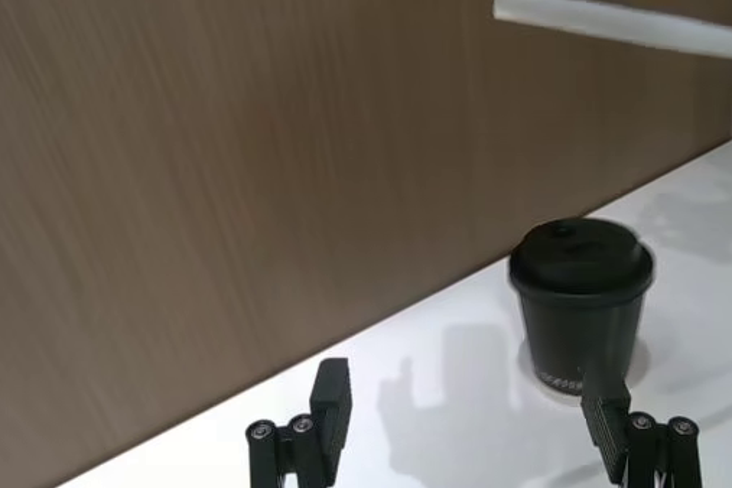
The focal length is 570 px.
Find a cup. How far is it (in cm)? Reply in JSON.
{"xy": [581, 309], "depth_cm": 31.4}
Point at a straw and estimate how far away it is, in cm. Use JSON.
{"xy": [664, 35], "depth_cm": 17.1}
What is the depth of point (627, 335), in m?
0.338
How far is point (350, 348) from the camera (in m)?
0.438
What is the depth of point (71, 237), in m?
0.327
